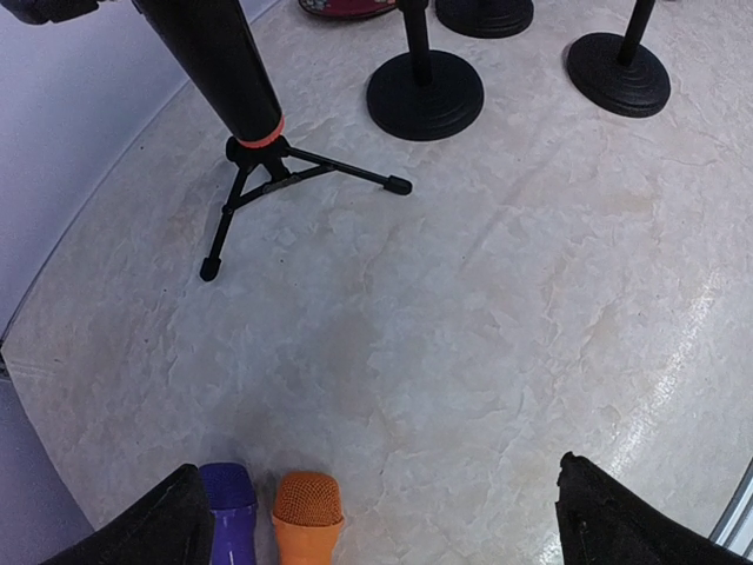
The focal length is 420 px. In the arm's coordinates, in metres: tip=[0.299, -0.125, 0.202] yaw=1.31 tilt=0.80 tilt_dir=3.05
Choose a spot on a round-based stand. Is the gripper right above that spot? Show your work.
Round-based stand: at (477, 18)
Going straight down, the gripper lands at: (432, 443)
Offset right in the image ≈ 0.082 m
Offset up in the image ≈ 0.402 m
Image right, in the arm's axes = (cos(yaw), sin(yaw)) = (cos(1.31), sin(1.31)) = (0.258, 0.966)
Image up, in the arm's axes = (-sin(yaw), cos(yaw)) = (-0.966, 0.258)
Move = offset right × image right + offset up × image up = 0.082 × (0.258, 0.966) + 0.402 × (-0.966, 0.258) = (-0.367, 0.183) m
Goal = tip + move = (0.299, -0.125) + (-0.367, 0.183) = (-0.068, 0.058) m
Length of the move = √((-0.367)² + 0.183²) = 0.410 m
Lined up (within 0.02 m)? 0.410 ≥ 0.02, so no
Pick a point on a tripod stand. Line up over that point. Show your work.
Tripod stand: at (271, 155)
Going straight down, the gripper lands at: (432, 443)
Offset right in the image ≈ -0.103 m
Offset up in the image ≈ 0.207 m
Image right, in the arm's axes = (cos(yaw), sin(yaw)) = (cos(1.31), sin(1.31)) = (0.258, 0.966)
Image up, in the arm's axes = (-sin(yaw), cos(yaw)) = (-0.966, 0.258)
Move = offset right × image right + offset up × image up = -0.103 × (0.258, 0.966) + 0.207 × (-0.966, 0.258) = (-0.227, -0.046) m
Goal = tip + move = (0.299, -0.125) + (-0.227, -0.046) = (0.072, -0.171) m
Length of the move = √((-0.227)² + (-0.046)²) = 0.232 m
Lined up before moving (within 0.02 m)? 0.232 ≥ 0.02, so no
